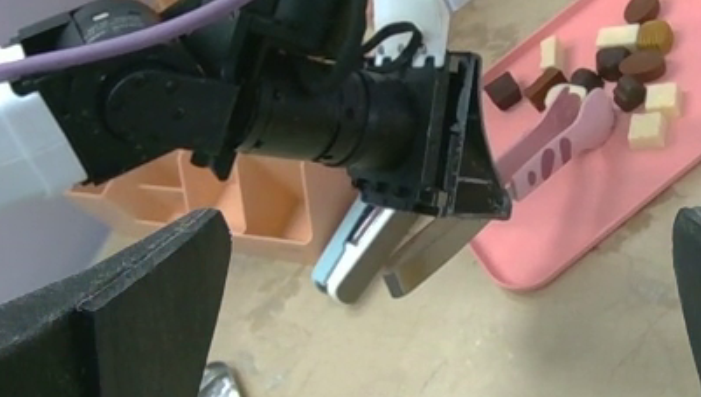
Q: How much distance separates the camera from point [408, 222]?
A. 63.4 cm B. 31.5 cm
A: A
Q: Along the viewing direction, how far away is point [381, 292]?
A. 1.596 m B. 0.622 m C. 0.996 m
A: B
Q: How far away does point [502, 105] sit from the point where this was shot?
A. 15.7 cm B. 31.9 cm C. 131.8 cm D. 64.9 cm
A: D
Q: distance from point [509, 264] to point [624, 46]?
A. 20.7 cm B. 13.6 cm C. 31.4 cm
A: A
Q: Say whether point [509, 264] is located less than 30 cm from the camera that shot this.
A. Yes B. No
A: B
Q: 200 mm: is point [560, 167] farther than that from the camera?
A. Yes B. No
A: A
